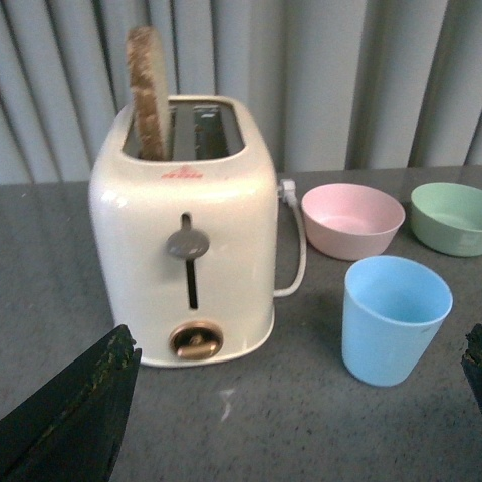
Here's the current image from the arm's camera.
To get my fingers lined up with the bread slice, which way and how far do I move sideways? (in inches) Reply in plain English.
Something like 3.3 in left.

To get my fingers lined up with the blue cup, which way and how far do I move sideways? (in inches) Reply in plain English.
Something like 4.1 in right.

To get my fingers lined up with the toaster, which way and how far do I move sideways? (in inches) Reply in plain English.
Something like 2.0 in left.

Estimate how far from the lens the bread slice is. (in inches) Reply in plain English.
Somewhere near 10.5 in.

